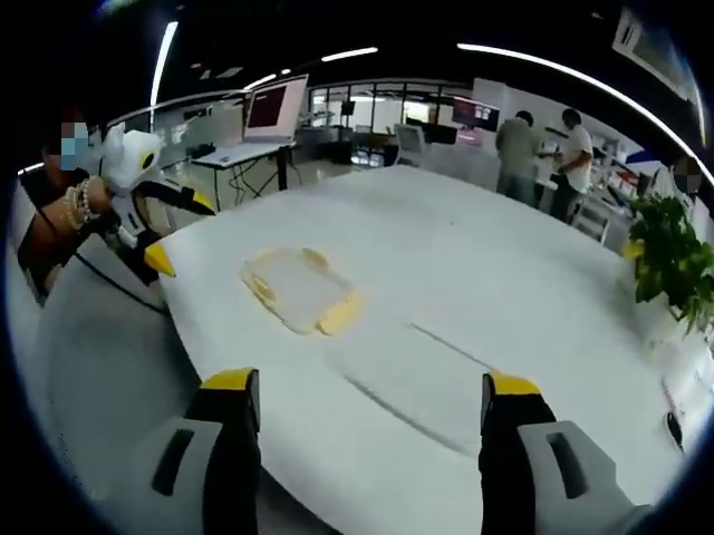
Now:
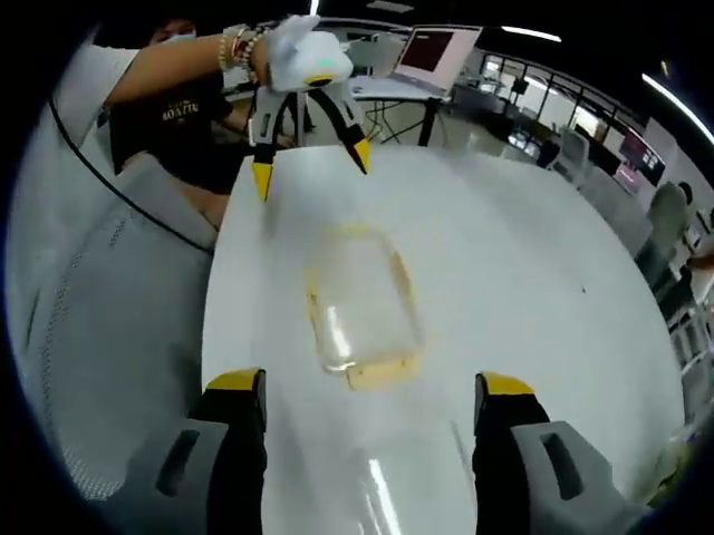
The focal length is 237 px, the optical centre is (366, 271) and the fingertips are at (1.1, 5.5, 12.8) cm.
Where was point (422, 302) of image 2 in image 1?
[340, 267]
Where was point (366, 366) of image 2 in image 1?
[327, 312]
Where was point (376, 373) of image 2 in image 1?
[336, 317]
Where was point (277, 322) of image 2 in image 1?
[246, 323]
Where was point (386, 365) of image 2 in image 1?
[338, 307]
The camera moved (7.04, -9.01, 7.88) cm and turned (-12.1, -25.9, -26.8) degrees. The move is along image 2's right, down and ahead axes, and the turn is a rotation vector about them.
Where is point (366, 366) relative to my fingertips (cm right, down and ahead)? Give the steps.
Same point in image 1: (327, 312)
Lens distortion: small
Corrected for the turn = (327, 312) rotated by (12.1, 25.9, 26.8) degrees = (430, 266)
Parallax in y = 266 - 366 = -100 px
Pixels from centre = 266 - 271 = -5 px
Depth = (focal length * move down - pixels from centre * move ahead) / parallax = (237 * (-9.01) - (-5) * 7.88) / (-100) = (-2135.37 - (-39.4)) / (-100) = -2095.97 / (-100) = 21.0 cm
Right of the camera: about 0.0 cm
Down from the camera: about 8.9 cm
From the fingertips = (right, down, depth) - fingertips = (0.0, 8.9, 21.0) - (1.1, 5.5, 12.8) = (-1.1, 3.4, 8.2) cm
If I closed now, would that point be between the fingertips? no
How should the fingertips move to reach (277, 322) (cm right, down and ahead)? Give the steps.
Same point in image 1: (246, 323)
Lens distortion: too large to triangulate
Depth: about 22.8 cm
Right of the camera: about -9.2 cm
Down from the camera: about 5.3 cm
From the fingertips = (right, down, depth) - fingertips = (-9.2, 5.3, 22.8) - (1.1, 5.5, 12.8) = (-10.3, -0.2, 10.0) cm
If I closed now, would that point be between the fingertips? no
